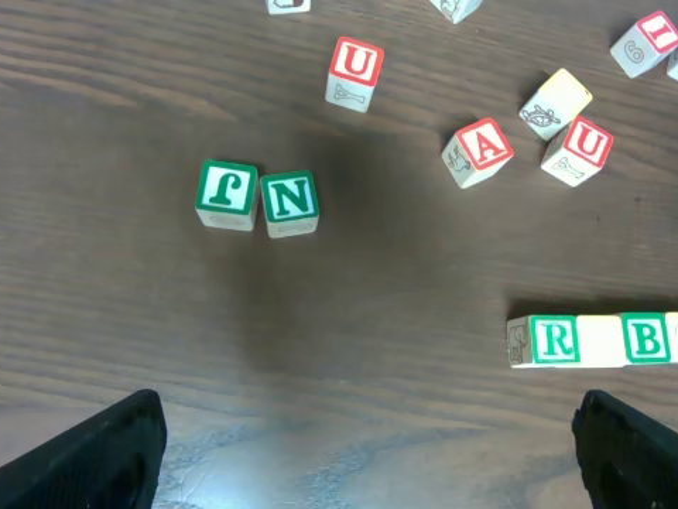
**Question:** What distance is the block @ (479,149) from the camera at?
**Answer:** roughly 28 centimetres

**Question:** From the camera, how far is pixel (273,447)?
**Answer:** roughly 26 centimetres

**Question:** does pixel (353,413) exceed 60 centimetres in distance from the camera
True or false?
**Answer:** false

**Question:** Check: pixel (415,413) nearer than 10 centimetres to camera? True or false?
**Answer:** false

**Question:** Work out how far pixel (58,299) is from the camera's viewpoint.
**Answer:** roughly 26 centimetres

